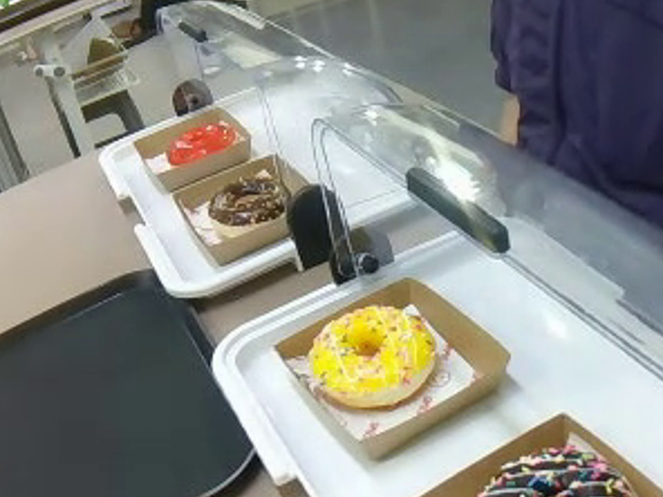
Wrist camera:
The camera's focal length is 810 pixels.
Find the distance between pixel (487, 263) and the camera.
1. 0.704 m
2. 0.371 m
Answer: 1
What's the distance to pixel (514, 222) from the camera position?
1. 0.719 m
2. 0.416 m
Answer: 2
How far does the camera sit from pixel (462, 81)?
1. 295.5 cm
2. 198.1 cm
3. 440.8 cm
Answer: 1
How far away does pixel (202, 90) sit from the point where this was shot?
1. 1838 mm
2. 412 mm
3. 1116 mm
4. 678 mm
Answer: 3
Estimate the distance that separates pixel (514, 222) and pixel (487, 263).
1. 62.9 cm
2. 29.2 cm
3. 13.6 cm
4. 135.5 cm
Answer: 2
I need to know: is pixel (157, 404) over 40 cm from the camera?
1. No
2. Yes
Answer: 2
